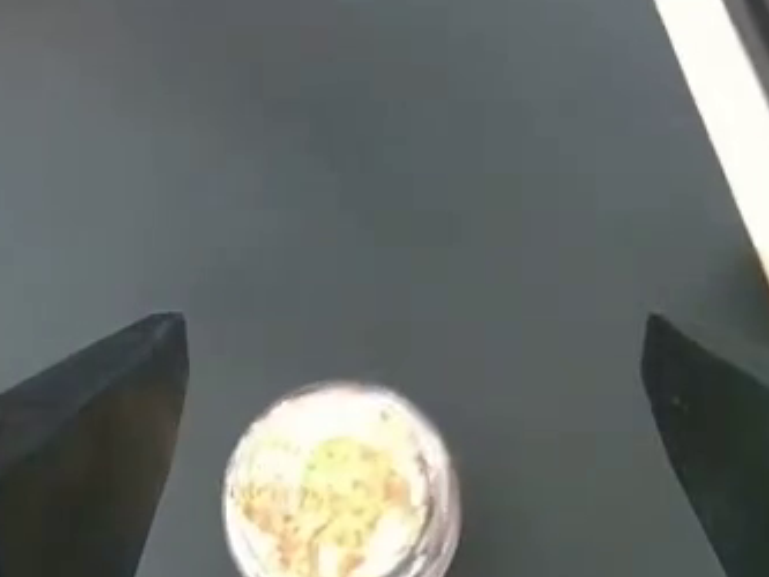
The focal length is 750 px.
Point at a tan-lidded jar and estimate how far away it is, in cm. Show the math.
Pixel: (340, 474)
Opposite edges: (225, 507), (458, 507)
Apparent size = 458 − 225 = 233 px
True size ≈ 3.8 cm
Depth = focal length × true size ÷ apparent size = 750 × 3.8 ÷ 233 = 12.2 cm
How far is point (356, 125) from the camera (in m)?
0.219
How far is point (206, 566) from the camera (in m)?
0.170
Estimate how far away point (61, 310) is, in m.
0.202
